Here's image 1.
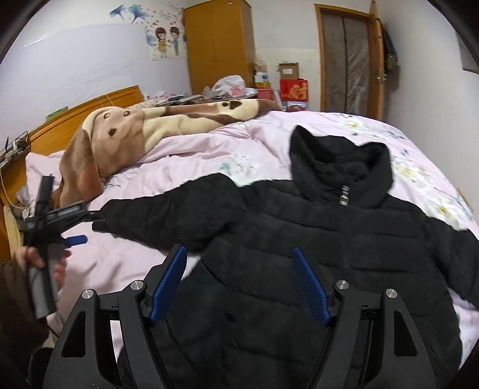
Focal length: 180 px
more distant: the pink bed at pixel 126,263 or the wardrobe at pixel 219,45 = wardrobe
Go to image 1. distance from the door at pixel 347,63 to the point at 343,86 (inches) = 17
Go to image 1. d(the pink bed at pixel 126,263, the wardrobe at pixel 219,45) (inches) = 96
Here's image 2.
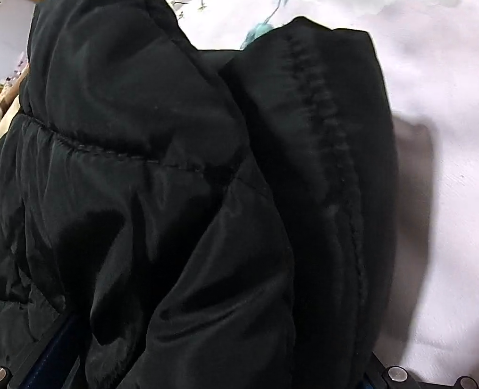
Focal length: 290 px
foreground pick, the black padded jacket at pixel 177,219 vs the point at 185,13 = black padded jacket at pixel 177,219
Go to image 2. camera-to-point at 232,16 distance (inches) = 8
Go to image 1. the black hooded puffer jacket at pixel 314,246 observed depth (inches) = 11
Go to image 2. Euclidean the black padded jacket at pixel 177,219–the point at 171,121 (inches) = 1
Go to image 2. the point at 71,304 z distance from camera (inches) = 4
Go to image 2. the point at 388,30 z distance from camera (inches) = 4
